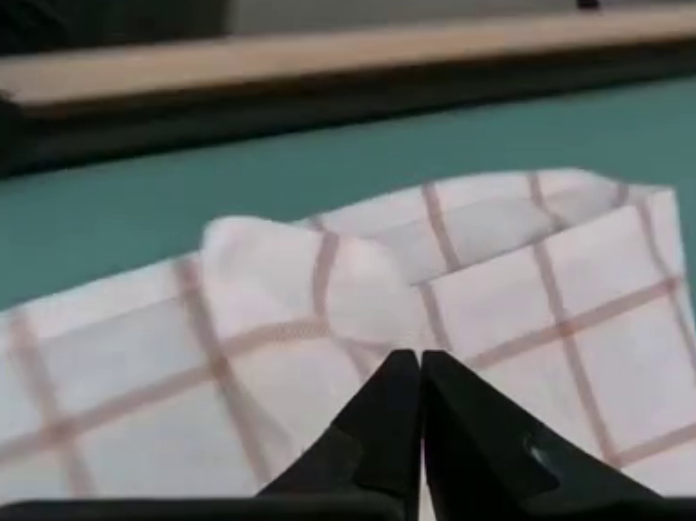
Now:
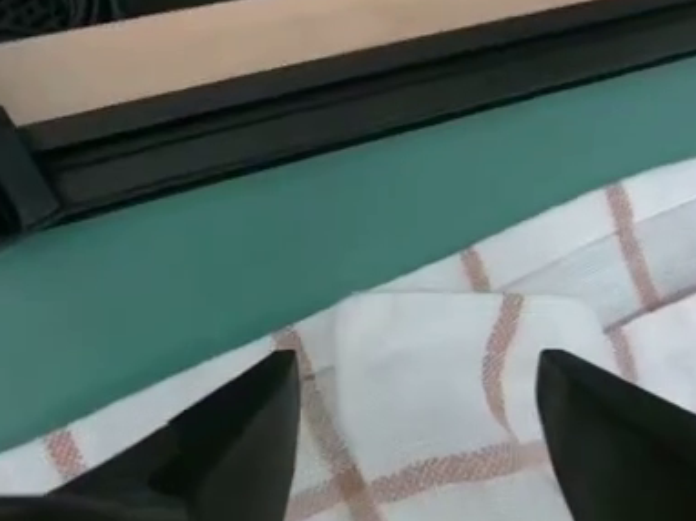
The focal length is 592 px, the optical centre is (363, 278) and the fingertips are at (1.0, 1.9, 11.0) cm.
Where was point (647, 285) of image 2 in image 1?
[449, 254]
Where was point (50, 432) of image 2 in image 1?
[9, 308]
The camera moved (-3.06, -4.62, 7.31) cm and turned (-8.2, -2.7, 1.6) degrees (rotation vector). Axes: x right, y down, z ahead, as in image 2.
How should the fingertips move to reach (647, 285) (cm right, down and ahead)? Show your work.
Match in image 1: (449, 254)
Lens distortion: small
Without the rotation = (449, 254) rotated by (8.2, 2.7, -1.6) degrees = (478, 165)
Shift in x = 478 - 647 = -169 px
Pixels from centre = 478 - 363 = 115 px
Depth = (focal length × move right - pixels from centre × move ahead) / shift = (592 × (-3.06) - 115 × 7.31) / (-169) = (-1811.52 - 840.65) / (-169) = -2652.17 / (-169) = 15.7 cm
Right of the camera = (x - centre x) × depth / focal length = (647 - 363) × 15.7 / 592 = 7.5 cm
Down from the camera = (y - centre y) × depth / focal length = (285 - 278) × 15.7 / 592 = 0.2 cm
From the fingertips = (right, down, depth) - fingertips = (7.5, 0.2, 15.7) - (1.0, 1.9, 11.0) = (6.5, -1.7, 4.7) cm
If I closed now, would that point be between the fingertips? no
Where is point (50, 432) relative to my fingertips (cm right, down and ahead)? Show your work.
Match in image 1: (9, 308)
Lens distortion: small
Without the rotation = (9, 308) rotated by (8.2, 2.7, -1.6) degrees = (45, 233)
Shift in y = 233 - 432 = -199 px
Pixels from centre = 233 - 278 = -45 px
Depth = (focal length × move down - pixels from centre × move ahead) / shift = (592 × (-4.62) - (-45) × 7.31) / (-199) = (-2735.04 - (-328.95)) / (-199) = -2406.09 / (-199) = 12.1 cm
Right of the camera = (x - centre x) × depth / focal length = (50 - 363) × 12.1 / 592 = -6.4 cm
Down from the camera = (y - centre y) × depth / focal length = (432 - 278) × 12.1 / 592 = 3.1 cm
From the fingertips = (right, down, depth) - fingertips = (-6.4, 3.1, 12.1) - (1.0, 1.9, 11.0) = (-7.4, 1.2, 1.1) cm
If I closed now, would that point be between the fingertips? no
